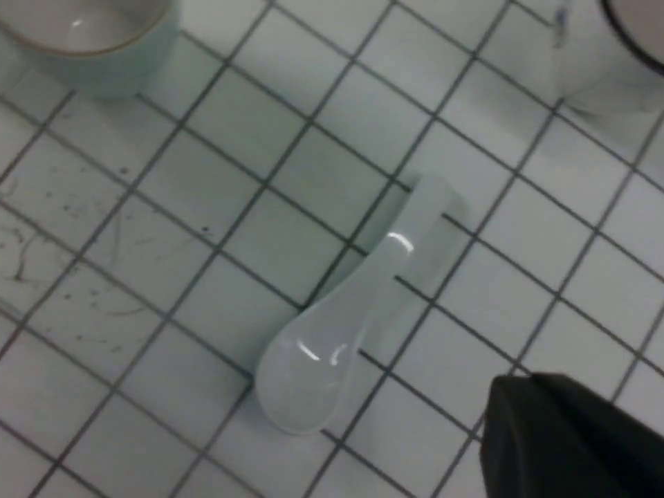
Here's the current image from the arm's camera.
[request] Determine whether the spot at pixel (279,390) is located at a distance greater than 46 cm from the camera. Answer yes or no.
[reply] no
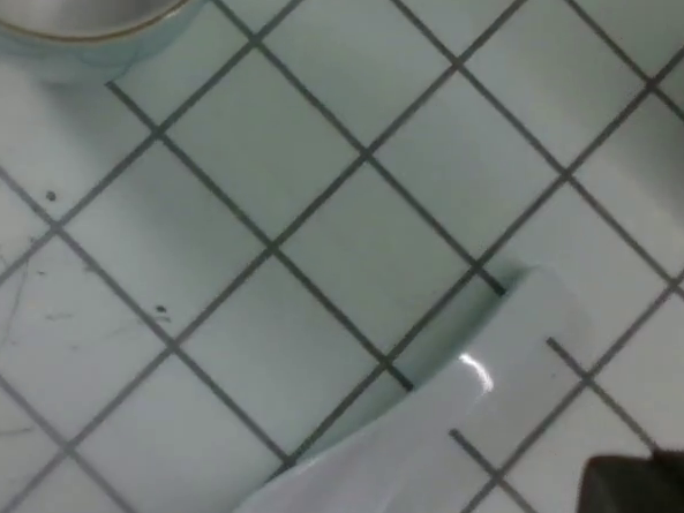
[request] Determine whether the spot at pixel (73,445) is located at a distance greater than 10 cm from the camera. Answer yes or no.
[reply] yes
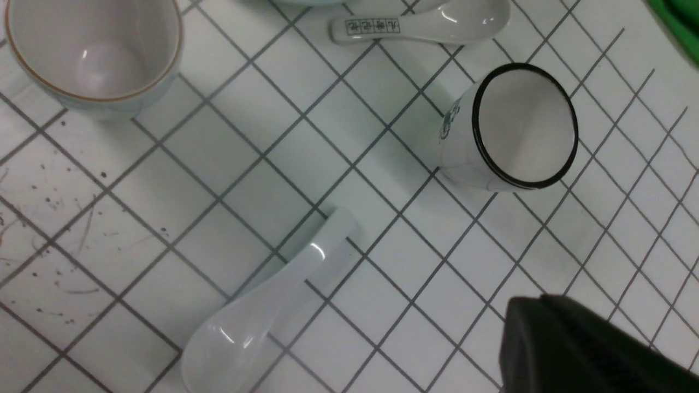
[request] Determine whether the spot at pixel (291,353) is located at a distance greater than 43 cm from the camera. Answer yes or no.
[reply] no
